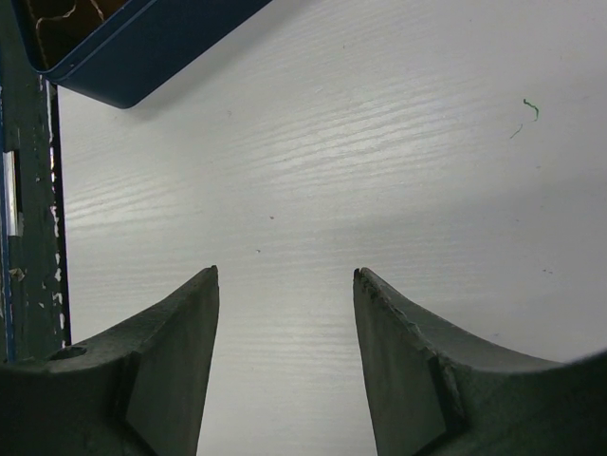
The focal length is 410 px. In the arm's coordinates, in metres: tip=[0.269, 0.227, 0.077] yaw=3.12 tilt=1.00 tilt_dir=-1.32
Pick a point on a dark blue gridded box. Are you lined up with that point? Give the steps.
Dark blue gridded box: at (116, 56)
Where the gripper would land if lowered straight down: (339, 269)
Error right in the image ≈ -0.118 m
Error up in the image ≈ 0.118 m
Image right, in the arm's axes = (cos(yaw), sin(yaw)) = (cos(3.12), sin(3.12)) = (-1.000, 0.022)
Image up, in the arm's axes = (-sin(yaw), cos(yaw)) = (-0.022, -1.000)
Move = error right × image right + error up × image up = -0.118 × (-1.000, 0.022) + 0.118 × (-0.022, -1.000) = (0.115, -0.121) m
Target = tip + move = (0.269, 0.227) + (0.115, -0.121) = (0.384, 0.106) m
Distance to move = √(0.115² + (-0.121)²) = 0.167 m
Lined up (within 0.02 m)? 0.167 ≥ 0.02, so no
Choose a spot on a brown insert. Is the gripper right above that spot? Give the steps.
Brown insert: at (65, 19)
Where the gripper would land if lowered straight down: (339, 269)
Error right in the image ≈ -0.161 m
Error up in the image ≈ 0.152 m
Image right, in the arm's axes = (cos(yaw), sin(yaw)) = (cos(3.12), sin(3.12)) = (-1.000, 0.022)
Image up, in the arm's axes = (-sin(yaw), cos(yaw)) = (-0.022, -1.000)
Move = error right × image right + error up × image up = -0.161 × (-1.000, 0.022) + 0.152 × (-0.022, -1.000) = (0.158, -0.156) m
Target = tip + move = (0.269, 0.227) + (0.158, -0.156) = (0.427, 0.071) m
Distance to move = √(0.158² + (-0.156)²) = 0.222 m
Lined up (within 0.02 m)? 0.222 ≥ 0.02, so no
